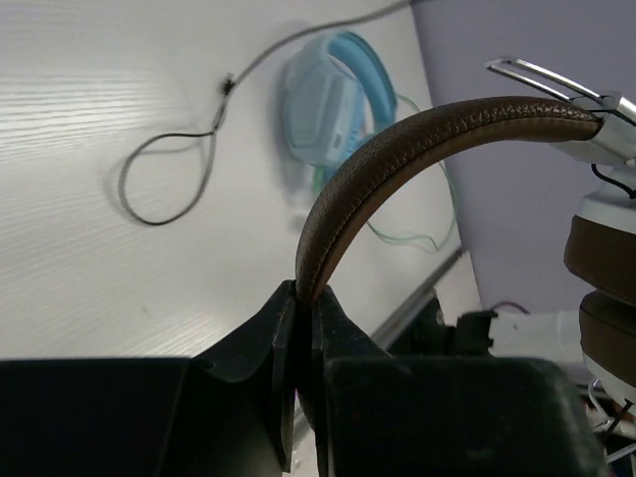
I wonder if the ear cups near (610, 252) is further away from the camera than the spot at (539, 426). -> Yes.
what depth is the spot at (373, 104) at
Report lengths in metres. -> 0.578 metres.
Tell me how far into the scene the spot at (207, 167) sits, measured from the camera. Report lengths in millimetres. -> 393 millimetres.
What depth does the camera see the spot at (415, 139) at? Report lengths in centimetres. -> 11.9 centimetres.
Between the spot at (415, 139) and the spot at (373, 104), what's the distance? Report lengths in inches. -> 19.3 inches.
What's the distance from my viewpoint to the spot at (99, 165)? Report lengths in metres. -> 0.316 metres.
